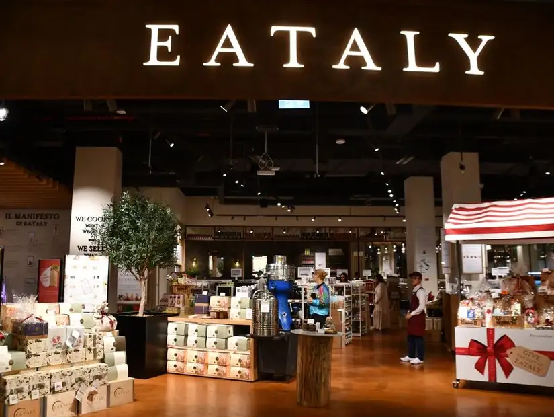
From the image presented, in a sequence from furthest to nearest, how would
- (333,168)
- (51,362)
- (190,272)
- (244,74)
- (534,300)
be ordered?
(190,272)
(333,168)
(534,300)
(51,362)
(244,74)

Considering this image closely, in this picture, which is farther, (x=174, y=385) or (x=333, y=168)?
(x=333, y=168)

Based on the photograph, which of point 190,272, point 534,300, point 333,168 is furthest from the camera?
point 190,272

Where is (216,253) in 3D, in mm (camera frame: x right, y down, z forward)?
(-2105, 1579, 17719)

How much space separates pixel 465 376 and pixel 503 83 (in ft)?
15.4

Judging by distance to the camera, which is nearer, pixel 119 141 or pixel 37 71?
pixel 37 71

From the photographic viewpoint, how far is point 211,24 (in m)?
2.96

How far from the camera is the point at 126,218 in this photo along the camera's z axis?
7344 millimetres

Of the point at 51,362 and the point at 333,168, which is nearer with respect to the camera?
the point at 51,362

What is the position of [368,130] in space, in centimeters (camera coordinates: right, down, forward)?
(166, -140, 917)

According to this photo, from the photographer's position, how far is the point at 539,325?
6.29 metres

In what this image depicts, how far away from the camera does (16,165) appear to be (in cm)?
819

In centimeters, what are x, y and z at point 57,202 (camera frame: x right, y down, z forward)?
(-509, -15, 1180)

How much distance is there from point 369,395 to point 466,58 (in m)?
4.54

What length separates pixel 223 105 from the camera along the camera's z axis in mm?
6906

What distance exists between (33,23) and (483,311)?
604cm

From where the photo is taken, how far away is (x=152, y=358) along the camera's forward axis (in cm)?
729

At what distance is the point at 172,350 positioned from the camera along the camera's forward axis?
25.0ft

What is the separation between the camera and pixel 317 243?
18.0 m

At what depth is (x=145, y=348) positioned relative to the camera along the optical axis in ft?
23.5

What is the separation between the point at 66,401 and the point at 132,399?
878mm

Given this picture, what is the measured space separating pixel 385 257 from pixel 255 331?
40.3 feet

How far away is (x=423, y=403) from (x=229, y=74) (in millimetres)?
4625
